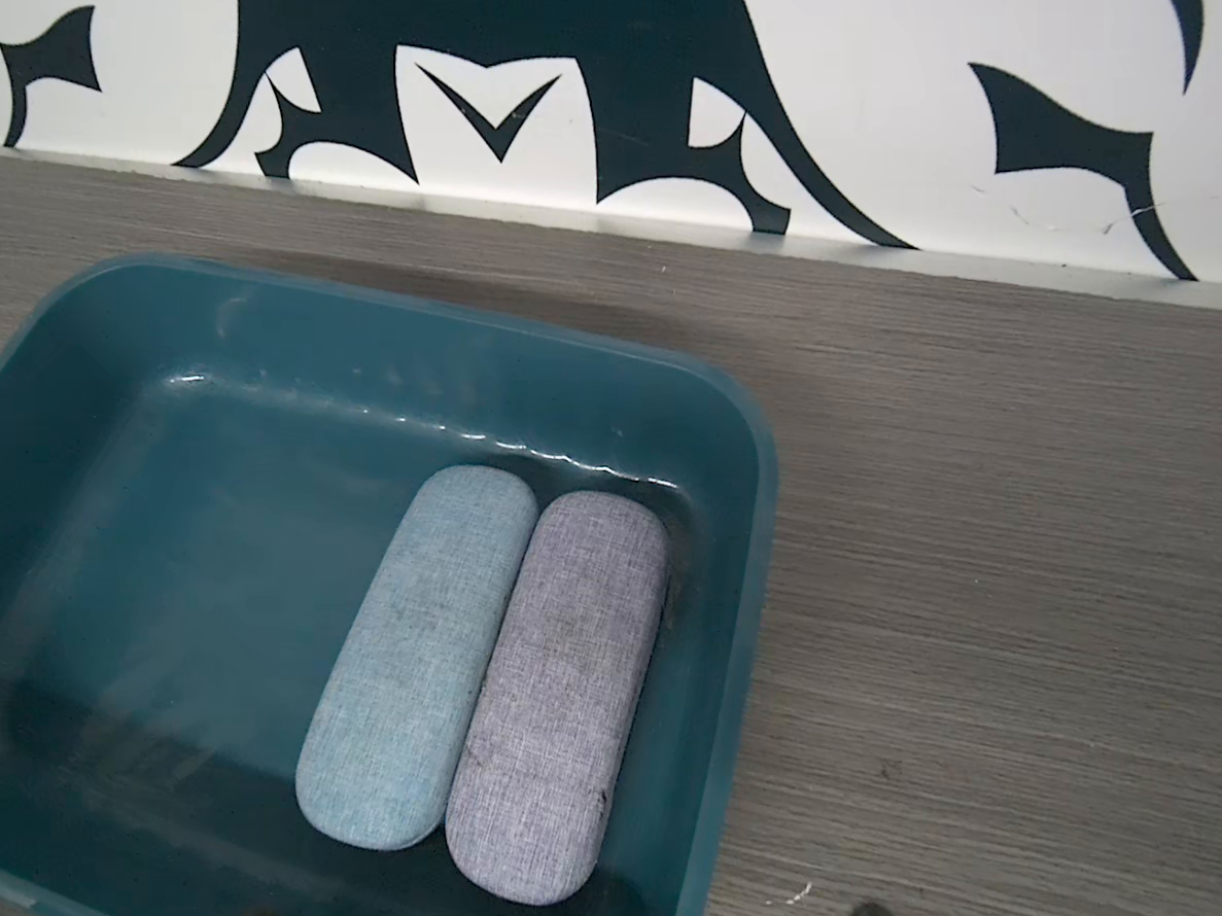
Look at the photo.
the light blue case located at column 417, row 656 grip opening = 60 mm
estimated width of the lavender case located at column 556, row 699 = 59 mm
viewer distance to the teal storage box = 339 mm
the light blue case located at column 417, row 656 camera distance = 273 mm
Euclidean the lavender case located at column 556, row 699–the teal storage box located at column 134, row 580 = 226 mm
